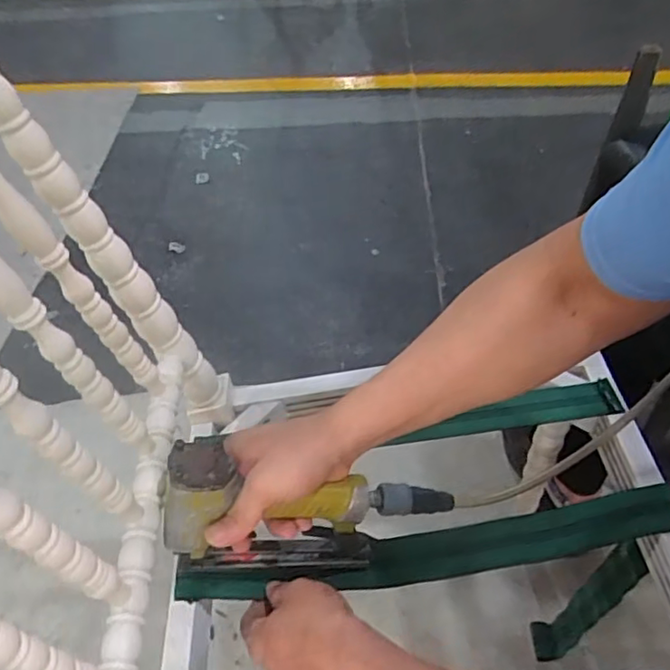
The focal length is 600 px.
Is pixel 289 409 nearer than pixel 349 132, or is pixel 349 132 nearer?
pixel 289 409

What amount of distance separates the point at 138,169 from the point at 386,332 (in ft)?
3.643

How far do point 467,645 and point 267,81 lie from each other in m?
2.072

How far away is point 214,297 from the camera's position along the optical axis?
1462 mm

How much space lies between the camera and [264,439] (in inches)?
19.08

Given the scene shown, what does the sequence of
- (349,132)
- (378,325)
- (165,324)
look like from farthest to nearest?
(349,132), (378,325), (165,324)

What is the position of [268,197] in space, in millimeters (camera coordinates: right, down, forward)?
(-199, -410, 1797)

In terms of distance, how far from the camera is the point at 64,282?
452 mm

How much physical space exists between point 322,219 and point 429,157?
1.357 feet

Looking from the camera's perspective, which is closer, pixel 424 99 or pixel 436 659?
pixel 436 659

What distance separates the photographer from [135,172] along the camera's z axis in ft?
6.386

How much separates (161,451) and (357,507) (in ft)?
0.579

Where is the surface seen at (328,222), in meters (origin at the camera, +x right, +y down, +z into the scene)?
(-0.019, -0.314, 1.672)

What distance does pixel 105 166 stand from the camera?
1.993 meters

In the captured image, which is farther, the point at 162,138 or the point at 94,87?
the point at 94,87

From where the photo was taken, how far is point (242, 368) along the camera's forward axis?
4.244ft

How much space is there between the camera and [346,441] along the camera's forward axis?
0.470 meters

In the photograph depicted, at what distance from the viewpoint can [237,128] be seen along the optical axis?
2087 mm

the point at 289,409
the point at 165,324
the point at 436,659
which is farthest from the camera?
the point at 436,659

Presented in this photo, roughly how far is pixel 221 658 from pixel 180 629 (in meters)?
0.435

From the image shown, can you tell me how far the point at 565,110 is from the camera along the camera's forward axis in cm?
193.8

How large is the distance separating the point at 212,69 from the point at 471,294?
2.578 m

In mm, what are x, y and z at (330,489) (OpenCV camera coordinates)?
(-4, 132, 512)
